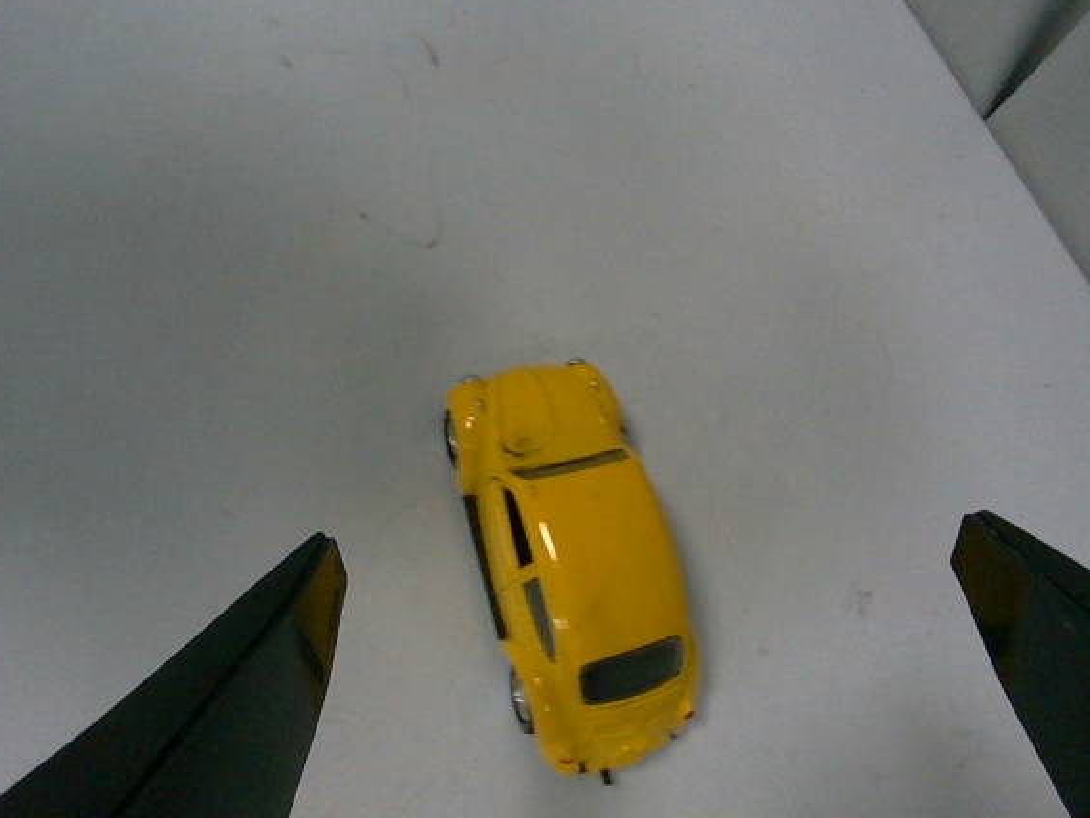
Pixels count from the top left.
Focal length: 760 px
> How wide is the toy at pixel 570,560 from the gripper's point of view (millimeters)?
approx. 49 millimeters
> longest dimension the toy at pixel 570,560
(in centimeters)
approx. 10.2 centimeters
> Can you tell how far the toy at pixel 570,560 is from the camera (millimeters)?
approx. 174 millimeters
